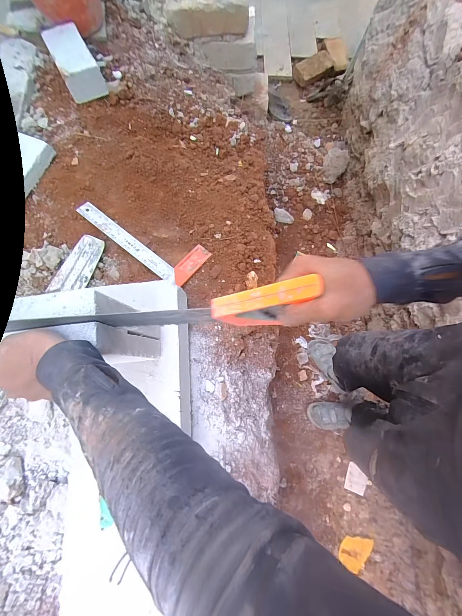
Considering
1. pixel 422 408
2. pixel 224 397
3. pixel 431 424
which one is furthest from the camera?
pixel 224 397

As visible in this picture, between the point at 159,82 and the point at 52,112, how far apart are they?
357mm

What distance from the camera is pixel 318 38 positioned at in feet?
4.997

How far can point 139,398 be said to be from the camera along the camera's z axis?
261 mm

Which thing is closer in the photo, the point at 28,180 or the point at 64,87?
the point at 28,180

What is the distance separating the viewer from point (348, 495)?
1.150m

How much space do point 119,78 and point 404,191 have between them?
0.955 m

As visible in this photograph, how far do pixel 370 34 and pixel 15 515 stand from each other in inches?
70.99

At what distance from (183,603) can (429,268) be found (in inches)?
11.67

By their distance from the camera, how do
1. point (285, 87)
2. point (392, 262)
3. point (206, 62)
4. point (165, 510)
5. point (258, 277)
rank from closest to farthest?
1. point (165, 510)
2. point (392, 262)
3. point (258, 277)
4. point (206, 62)
5. point (285, 87)

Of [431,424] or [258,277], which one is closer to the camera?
[431,424]

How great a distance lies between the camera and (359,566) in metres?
1.080

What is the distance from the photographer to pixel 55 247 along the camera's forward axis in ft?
2.101

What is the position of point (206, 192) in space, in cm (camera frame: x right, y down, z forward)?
(-6.3, -30.0, 71.8)

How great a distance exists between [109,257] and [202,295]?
0.234 meters

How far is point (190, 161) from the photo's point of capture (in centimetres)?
79.5

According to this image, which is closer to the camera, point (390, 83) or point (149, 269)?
point (149, 269)

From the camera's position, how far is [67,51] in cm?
73.3

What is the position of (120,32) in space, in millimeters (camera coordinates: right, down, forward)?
(-361, -898, 902)

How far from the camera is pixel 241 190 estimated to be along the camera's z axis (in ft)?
2.455

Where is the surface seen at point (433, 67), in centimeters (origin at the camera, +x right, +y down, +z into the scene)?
(56.4, -67.0, 77.1)

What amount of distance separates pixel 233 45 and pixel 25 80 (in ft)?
2.406

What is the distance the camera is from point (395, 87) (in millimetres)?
913
